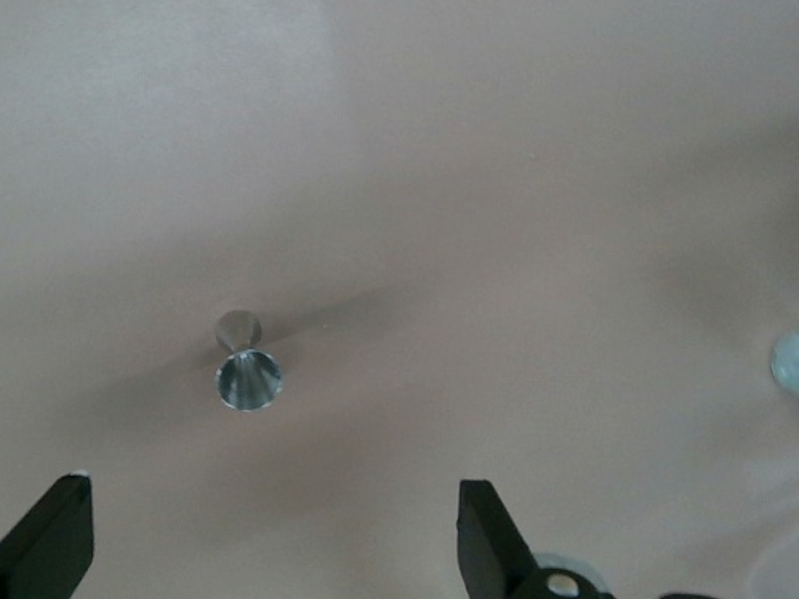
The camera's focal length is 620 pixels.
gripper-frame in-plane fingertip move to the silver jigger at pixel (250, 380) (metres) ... 0.04 left, then 0.06 down
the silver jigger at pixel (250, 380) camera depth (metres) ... 0.46
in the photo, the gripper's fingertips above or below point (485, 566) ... above
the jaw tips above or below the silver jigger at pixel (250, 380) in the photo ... below
